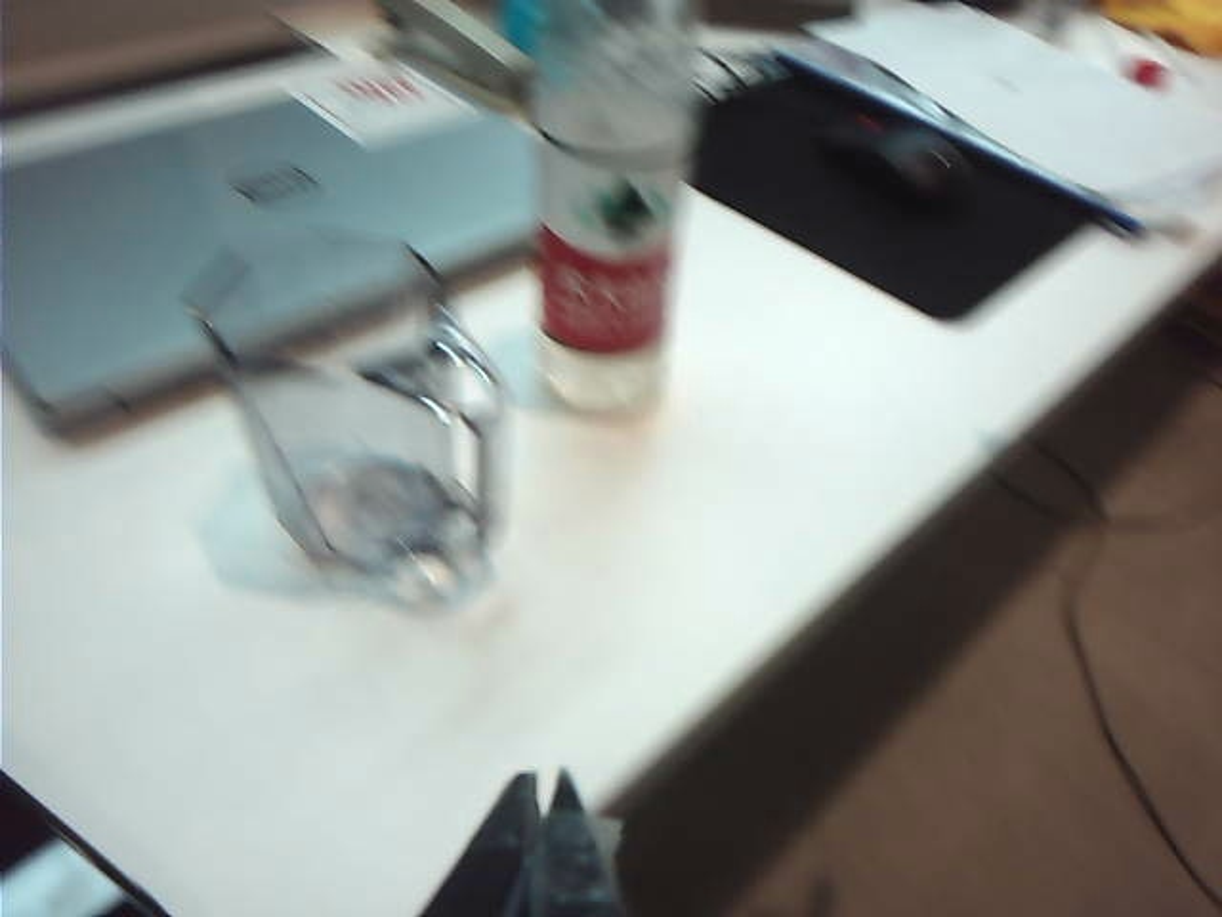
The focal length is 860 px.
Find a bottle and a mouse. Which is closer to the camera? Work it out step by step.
Bottle: pixel (613, 85), depth ~ 30.3 cm
Mouse: pixel (905, 161), depth ~ 56.7 cm
Depths: 30.3 < 56.7
Closer to the camera: bottle
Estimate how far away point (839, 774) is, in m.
1.069
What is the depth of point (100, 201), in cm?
46.3
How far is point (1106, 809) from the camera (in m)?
1.067
